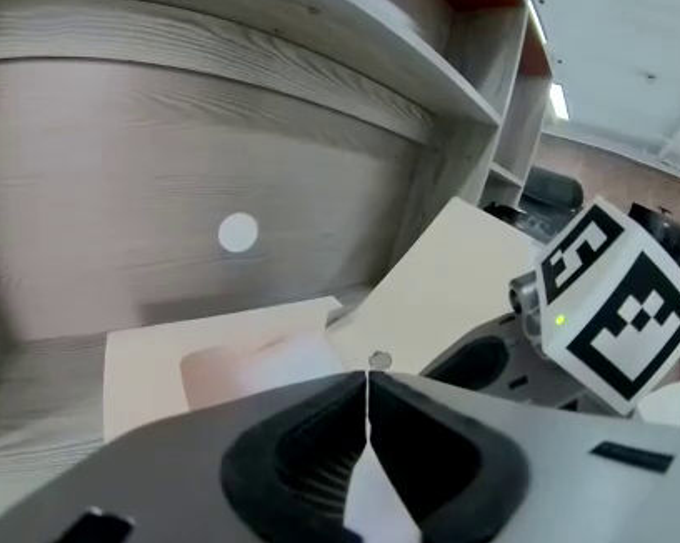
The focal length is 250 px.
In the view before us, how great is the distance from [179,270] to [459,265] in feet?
1.160

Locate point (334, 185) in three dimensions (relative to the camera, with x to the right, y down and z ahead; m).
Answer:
(-0.010, -0.121, 0.341)

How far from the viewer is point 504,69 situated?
26.2 centimetres

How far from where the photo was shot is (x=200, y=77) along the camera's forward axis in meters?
0.182

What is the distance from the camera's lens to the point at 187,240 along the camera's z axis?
0.259 metres

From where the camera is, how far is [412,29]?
10.62 inches

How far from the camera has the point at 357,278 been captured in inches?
18.71

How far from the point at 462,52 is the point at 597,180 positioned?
17.057 ft

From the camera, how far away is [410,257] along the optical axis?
0.363 metres

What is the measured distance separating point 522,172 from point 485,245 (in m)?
0.328

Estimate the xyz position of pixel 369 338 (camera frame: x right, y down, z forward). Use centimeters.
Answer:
(3.8, 9.1, 33.0)

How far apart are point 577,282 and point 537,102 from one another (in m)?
0.609

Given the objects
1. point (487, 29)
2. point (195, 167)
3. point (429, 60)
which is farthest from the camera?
point (487, 29)

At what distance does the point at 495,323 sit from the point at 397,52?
0.250 m

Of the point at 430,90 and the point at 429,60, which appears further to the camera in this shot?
the point at 430,90

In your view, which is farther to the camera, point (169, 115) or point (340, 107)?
point (340, 107)

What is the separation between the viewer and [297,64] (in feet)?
0.701

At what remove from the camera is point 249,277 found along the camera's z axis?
1.084 ft

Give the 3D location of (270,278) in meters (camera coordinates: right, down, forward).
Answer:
(-0.098, 0.011, 0.354)

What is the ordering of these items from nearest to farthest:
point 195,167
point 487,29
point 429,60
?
point 429,60 → point 195,167 → point 487,29

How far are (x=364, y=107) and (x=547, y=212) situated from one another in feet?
3.568

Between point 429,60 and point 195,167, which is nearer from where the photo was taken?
point 429,60

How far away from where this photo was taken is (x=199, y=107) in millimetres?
199
